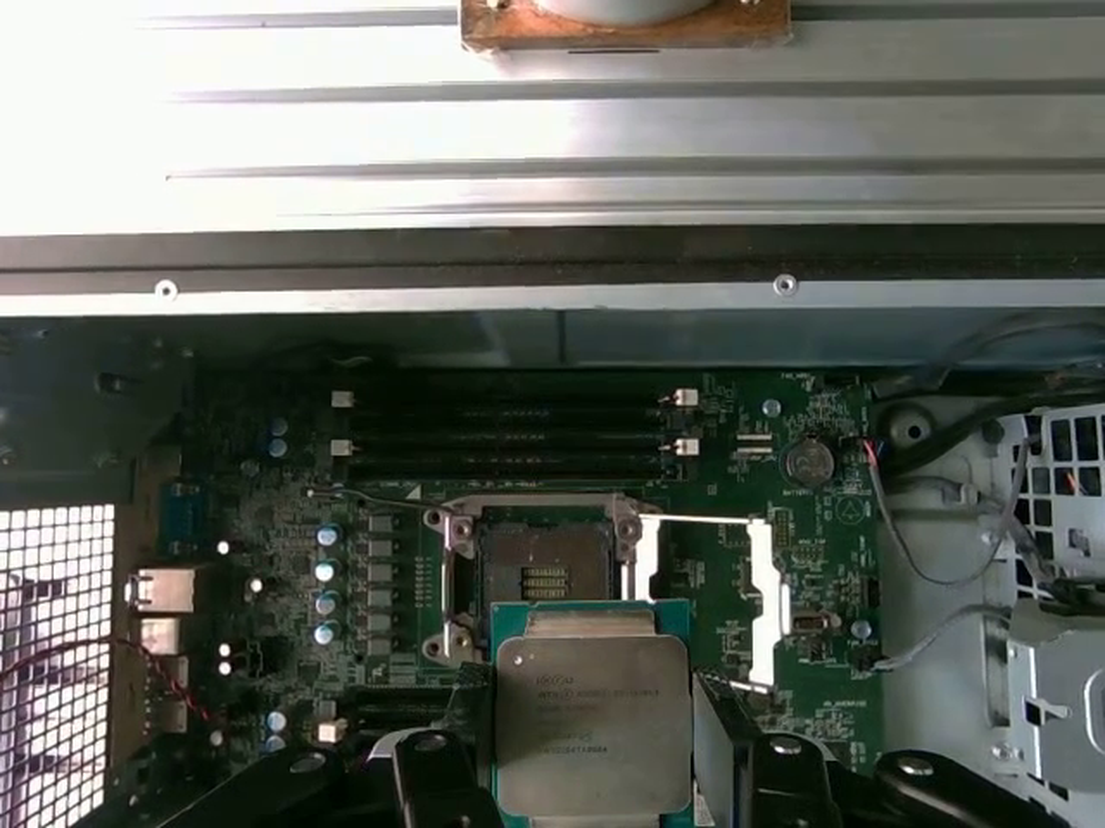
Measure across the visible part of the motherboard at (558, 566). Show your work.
Physical size ≈ 28.4 cm
Endpoints: (196, 568), (876, 566)
Size in pixels = √((876 − 196)² + (568 − 566)²) = 680 px
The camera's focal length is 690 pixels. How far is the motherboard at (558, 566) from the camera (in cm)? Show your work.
Depth = focal length × physical size / size in pixels = 690 × 28.4 / 680 = 28.8 cm
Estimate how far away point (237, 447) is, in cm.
30.0
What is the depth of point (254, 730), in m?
0.287
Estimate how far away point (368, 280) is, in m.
0.151
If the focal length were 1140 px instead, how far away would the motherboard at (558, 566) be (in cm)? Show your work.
Depth = focal length × physical size / size in pixels = 1140 × 28.4 / 680 = 47.6 cm
